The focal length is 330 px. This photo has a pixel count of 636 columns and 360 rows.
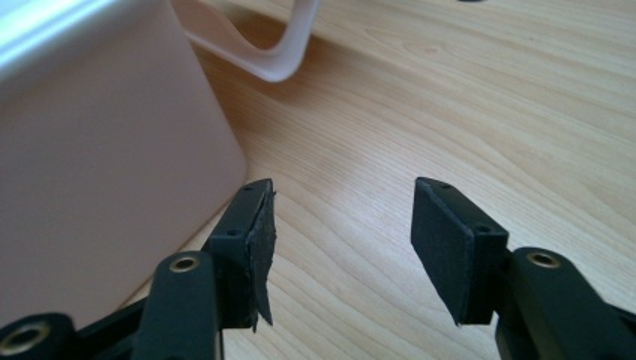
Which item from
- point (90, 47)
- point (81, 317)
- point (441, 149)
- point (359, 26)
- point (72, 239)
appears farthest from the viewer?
point (359, 26)

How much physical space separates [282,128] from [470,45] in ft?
0.541

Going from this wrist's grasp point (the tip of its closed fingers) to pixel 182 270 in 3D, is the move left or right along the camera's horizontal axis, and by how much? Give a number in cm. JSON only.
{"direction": "left", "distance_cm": 3.6}

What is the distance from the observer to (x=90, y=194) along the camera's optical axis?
0.430 feet

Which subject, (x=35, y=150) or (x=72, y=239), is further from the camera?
(x=72, y=239)

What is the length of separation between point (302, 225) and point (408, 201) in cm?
6.5

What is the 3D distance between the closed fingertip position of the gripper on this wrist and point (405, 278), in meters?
0.084

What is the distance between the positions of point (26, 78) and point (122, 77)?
2.8cm

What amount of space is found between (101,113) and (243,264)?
0.090 meters

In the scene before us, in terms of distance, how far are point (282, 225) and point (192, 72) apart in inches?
3.87

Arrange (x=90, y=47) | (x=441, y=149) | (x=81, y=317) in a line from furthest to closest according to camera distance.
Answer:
(x=441, y=149), (x=81, y=317), (x=90, y=47)

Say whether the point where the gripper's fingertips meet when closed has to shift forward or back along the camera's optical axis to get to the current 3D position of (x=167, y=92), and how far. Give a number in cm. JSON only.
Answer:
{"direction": "forward", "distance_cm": 2.3}

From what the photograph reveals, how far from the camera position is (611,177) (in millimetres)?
186

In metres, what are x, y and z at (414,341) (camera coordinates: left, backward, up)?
(-0.047, -0.156, -0.078)

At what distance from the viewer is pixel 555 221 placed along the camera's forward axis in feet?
0.581

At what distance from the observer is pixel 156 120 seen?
13.9 centimetres

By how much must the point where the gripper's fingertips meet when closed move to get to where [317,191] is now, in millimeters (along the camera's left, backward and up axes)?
(9, -94, -1)

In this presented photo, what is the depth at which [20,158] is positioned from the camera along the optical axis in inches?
4.16

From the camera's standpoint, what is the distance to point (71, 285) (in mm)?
146

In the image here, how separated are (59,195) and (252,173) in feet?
0.371

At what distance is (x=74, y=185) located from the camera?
124mm

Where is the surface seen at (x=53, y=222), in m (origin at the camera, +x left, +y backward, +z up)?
(0.102, -0.125, -0.017)

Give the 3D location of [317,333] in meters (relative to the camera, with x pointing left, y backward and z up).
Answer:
(0.000, -0.163, -0.077)

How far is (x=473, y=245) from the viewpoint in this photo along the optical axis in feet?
0.231

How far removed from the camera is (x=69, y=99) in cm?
10.8

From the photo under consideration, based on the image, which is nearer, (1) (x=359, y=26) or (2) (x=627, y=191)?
(2) (x=627, y=191)

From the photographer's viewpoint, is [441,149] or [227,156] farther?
[441,149]
